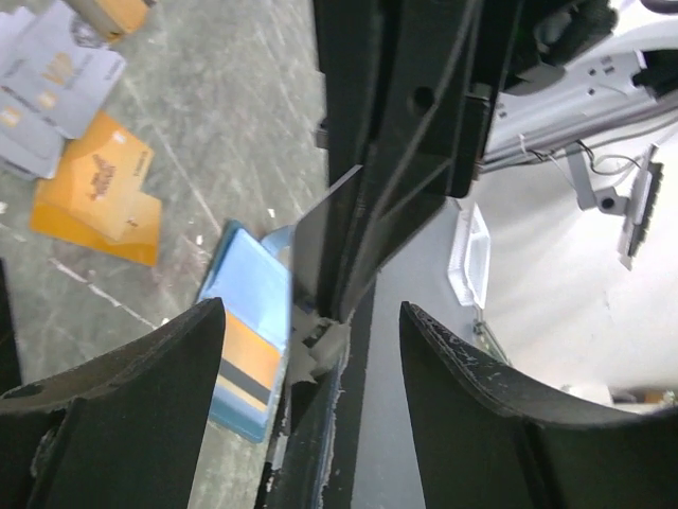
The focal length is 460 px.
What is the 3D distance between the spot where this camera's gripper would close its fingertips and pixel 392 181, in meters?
0.053

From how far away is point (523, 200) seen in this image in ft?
4.091

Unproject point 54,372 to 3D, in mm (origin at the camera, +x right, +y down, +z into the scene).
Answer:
(-159, 66, 250)

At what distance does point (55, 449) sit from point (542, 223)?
1399 millimetres

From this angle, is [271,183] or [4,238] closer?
[4,238]

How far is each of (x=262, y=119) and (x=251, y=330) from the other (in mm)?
232

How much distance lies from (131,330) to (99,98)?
0.157 meters

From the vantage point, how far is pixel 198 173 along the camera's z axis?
0.385 meters

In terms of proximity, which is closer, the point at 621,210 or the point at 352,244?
the point at 352,244

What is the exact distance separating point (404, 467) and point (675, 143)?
0.972m

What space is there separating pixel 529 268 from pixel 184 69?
1.346 metres

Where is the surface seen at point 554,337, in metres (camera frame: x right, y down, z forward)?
(0.871, 0.336, 1.856)

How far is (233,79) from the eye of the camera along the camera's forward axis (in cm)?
46.0

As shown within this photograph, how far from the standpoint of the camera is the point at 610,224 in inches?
50.60

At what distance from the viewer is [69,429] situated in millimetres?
60

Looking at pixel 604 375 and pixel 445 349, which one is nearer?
pixel 445 349

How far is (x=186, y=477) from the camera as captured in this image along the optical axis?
111 millimetres

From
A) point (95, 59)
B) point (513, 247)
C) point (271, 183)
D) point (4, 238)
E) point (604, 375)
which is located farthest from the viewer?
point (604, 375)

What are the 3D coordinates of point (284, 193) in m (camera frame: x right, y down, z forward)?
(-0.058, -0.065, 0.487)

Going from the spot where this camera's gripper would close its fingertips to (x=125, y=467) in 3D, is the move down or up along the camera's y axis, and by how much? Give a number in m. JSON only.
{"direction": "down", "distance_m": 0.018}

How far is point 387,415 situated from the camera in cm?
54.5

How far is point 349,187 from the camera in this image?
0.160 metres

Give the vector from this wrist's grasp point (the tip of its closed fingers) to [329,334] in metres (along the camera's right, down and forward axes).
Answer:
(0.006, 0.012, 0.022)

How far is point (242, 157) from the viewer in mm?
441

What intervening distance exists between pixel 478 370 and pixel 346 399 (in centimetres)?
40.9

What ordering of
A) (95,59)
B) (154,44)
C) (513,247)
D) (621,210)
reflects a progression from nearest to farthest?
(95,59) < (154,44) < (621,210) < (513,247)

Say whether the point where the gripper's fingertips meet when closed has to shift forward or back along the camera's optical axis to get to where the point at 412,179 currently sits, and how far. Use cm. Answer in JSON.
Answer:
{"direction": "forward", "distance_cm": 3.2}
